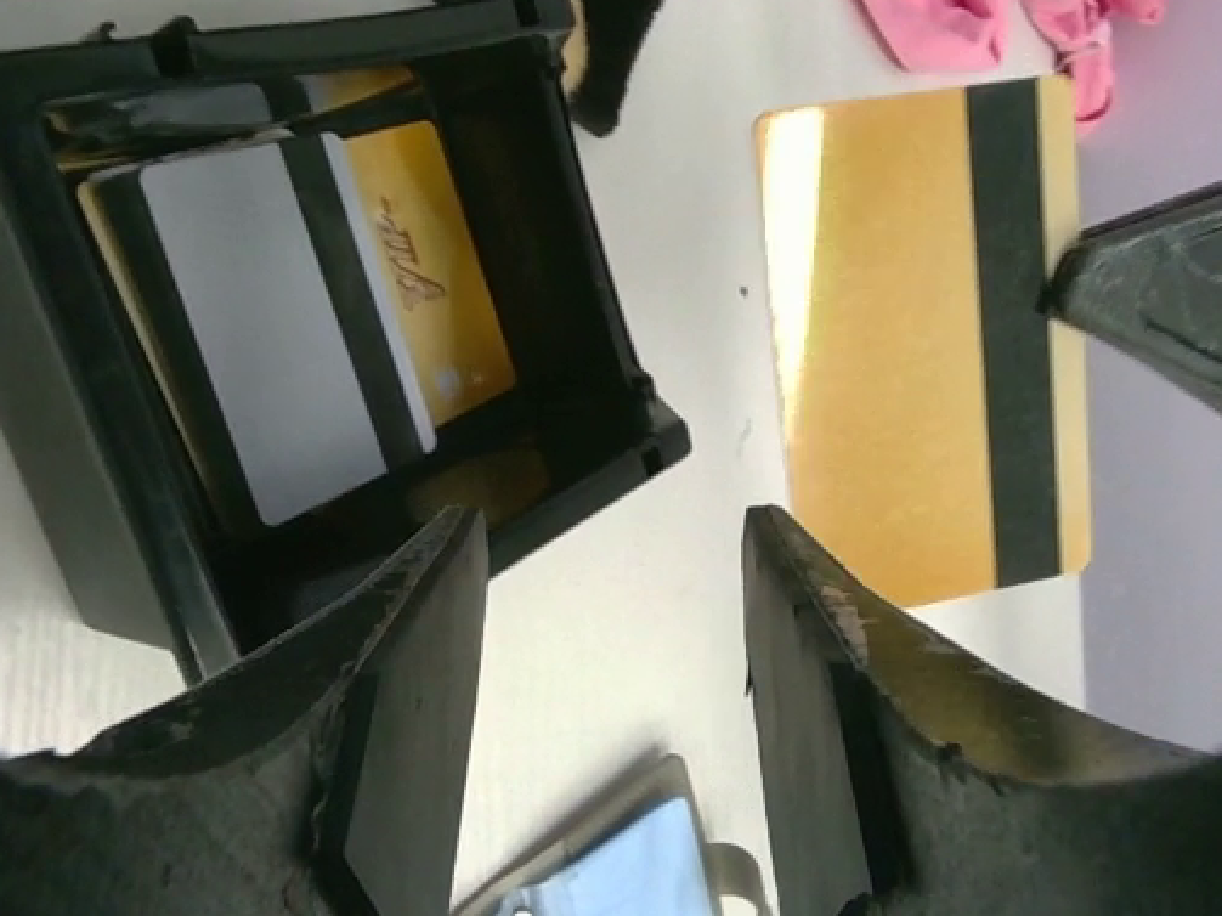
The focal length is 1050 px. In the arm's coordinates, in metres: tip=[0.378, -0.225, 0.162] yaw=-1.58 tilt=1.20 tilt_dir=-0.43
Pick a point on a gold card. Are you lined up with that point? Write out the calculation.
Gold card: at (921, 210)
Going straight down, the gripper lands at: (207, 531)
Offset right in the picture ≈ 0.040 m
Offset up in the picture ≈ 0.048 m
Picture right, in the arm's axes = (cos(yaw), sin(yaw)) = (cos(-1.58), sin(-1.58)) = (-0.009, -1.000)
Picture up, in the arm's axes = (-sin(yaw), cos(yaw)) = (1.000, -0.009)
Move = offset right · picture right + offset up · picture up = 0.040 · (-0.009, -1.000) + 0.048 · (1.000, -0.009) = (0.048, -0.040) m
New position = tip + move = (0.378, -0.225) + (0.048, -0.040) = (0.426, -0.265) m
Length of the move = √(0.048² + (-0.040)²) = 0.062 m
Lined up (within 0.02 m)? 0.062 ≥ 0.02, so no
